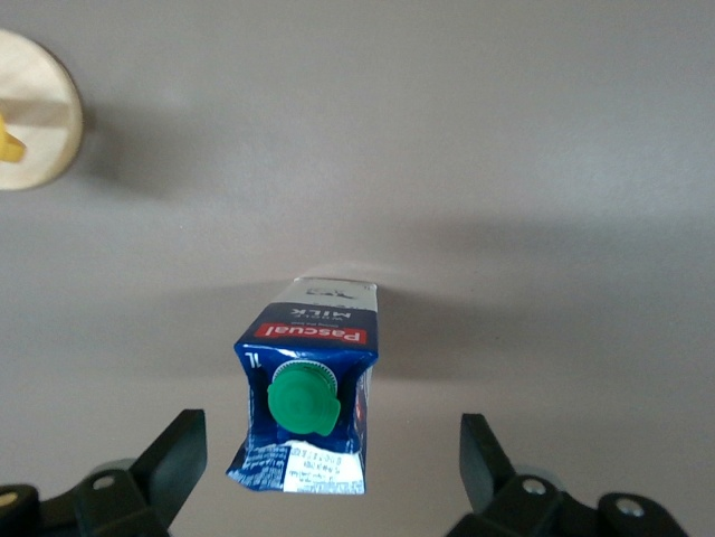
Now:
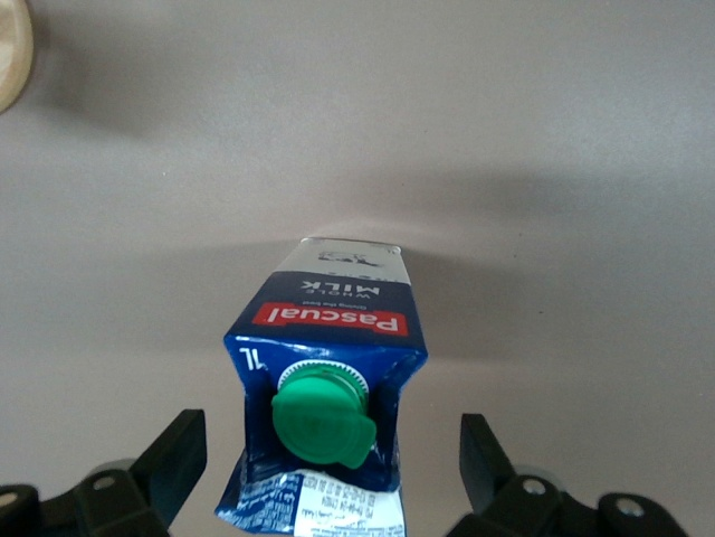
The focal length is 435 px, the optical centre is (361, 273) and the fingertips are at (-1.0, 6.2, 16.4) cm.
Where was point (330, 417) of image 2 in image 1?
[308, 399]
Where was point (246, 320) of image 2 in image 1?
[250, 334]
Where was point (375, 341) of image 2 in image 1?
[342, 347]
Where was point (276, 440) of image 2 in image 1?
[270, 417]
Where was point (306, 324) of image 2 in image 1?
[293, 337]
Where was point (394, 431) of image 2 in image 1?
[353, 409]
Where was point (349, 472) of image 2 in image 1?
[322, 439]
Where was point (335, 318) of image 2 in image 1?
[314, 332]
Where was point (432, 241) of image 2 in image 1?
[404, 279]
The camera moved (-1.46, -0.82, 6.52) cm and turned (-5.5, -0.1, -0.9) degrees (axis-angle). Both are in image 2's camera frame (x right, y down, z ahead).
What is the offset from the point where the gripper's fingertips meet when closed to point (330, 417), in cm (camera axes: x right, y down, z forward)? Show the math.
In image 1: (308, 399)
Lens distortion: small
Without the rotation = (308, 399) rotated by (5.5, 0.1, 0.9) degrees = (308, 354)
Parallax in y = 354 - 417 = -63 px
Pixels from centre = 354 - 273 = 81 px
Depth = (focal length * move down - pixels from centre * move ahead) / parallax = (435 * (-0.82) - 81 * 6.52) / (-63) = (-356.7 - 528.12) / (-63) = -884.82 / (-63) = 14.0 cm
Right of the camera = (x - centre x) * depth / focal length = (330 - 361) * 14.0 / 435 = -1.0 cm
Down from the camera = (y - centre y) * depth / focal length = (417 - 273) * 14.0 / 435 = 4.6 cm
Offset = (right, down, depth) - fingertips = (-1.0, 4.6, 14.0) - (-1.0, 6.2, 16.4) = (0.0, -1.6, -2.4) cm
If I closed now, would that point be between the fingertips? maybe
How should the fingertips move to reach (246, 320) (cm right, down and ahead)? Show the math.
In image 1: (250, 334)
Lens distortion: small
Without the rotation = (250, 334) rotated by (5.5, 0.1, 0.9) degrees = (251, 290)
Parallax in y = 290 - 320 = -30 px
Pixels from centre = 290 - 273 = 17 px
Depth = (focal length * move down - pixels from centre * move ahead) / parallax = (435 * (-0.82) - 17 * 6.52) / (-30) = (-356.7 - 110.84) / (-30) = -467.54 / (-30) = 15.6 cm
Right of the camera = (x - centre x) * depth / focal length = (246 - 361) * 15.6 / 435 = -4.1 cm
Down from the camera = (y - centre y) * depth / focal length = (320 - 273) * 15.6 / 435 = 1.7 cm
Offset = (right, down, depth) - fingertips = (-4.1, 1.7, 15.6) - (-1.0, 6.2, 16.4) = (-3.1, -4.5, -0.8) cm
If I closed now, would that point be between the fingertips? no
